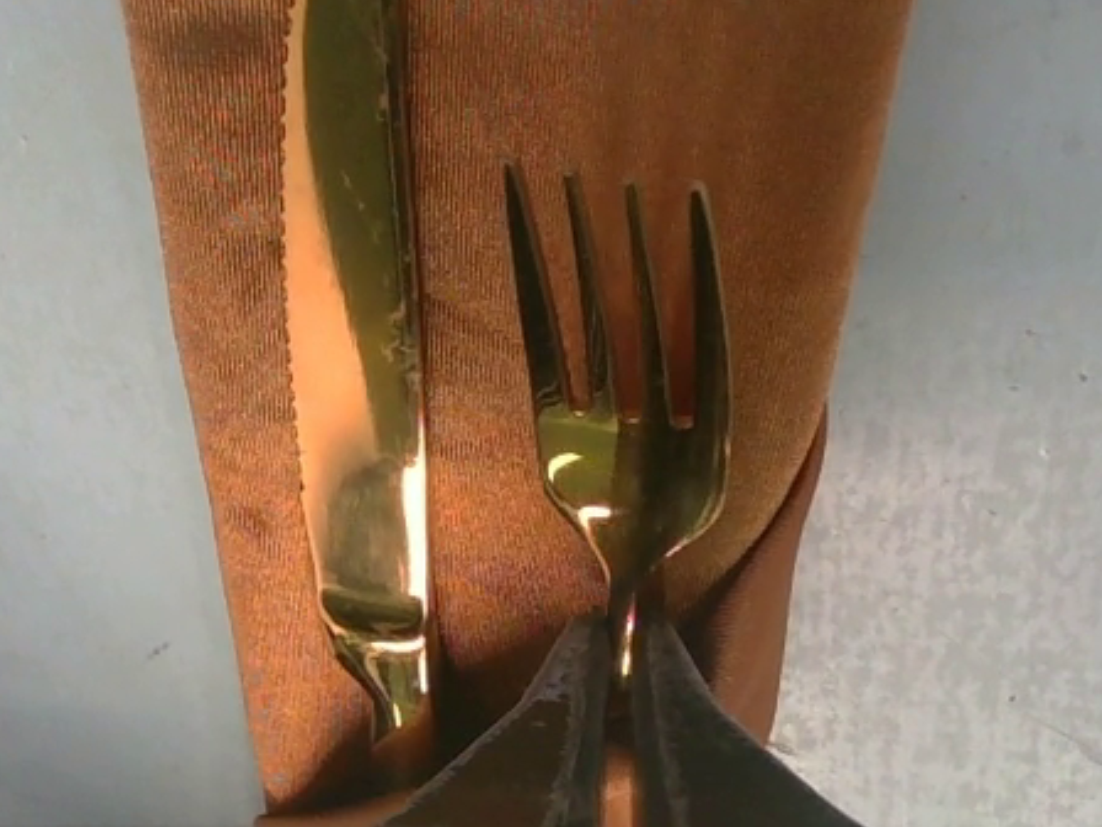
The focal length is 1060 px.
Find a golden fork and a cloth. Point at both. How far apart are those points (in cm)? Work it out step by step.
Golden fork: pixel (633, 466), depth ≈ 14.3 cm
Cloth: pixel (655, 55), depth ≈ 11.5 cm
Offset in the image plane ≈ 4.4 cm
Depth offset = 14.3 - 11.5 = 2.8 cm
Distance = √(offset in the image plane² + depth offset²) = √(4.4² + 2.8²) = 5.2 cm
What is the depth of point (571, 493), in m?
0.147
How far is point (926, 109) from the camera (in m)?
0.121
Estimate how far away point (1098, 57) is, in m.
0.115
